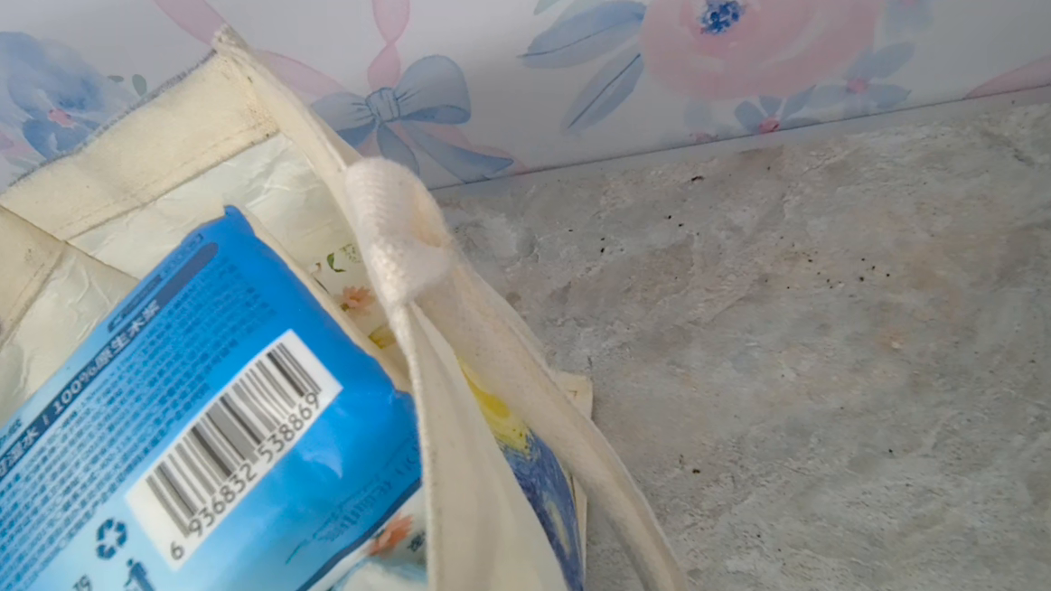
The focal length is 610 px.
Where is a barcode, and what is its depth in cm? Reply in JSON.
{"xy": [257, 417], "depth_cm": 14.2}
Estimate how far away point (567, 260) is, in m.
0.471
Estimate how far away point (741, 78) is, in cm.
44.4
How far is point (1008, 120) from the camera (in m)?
0.397
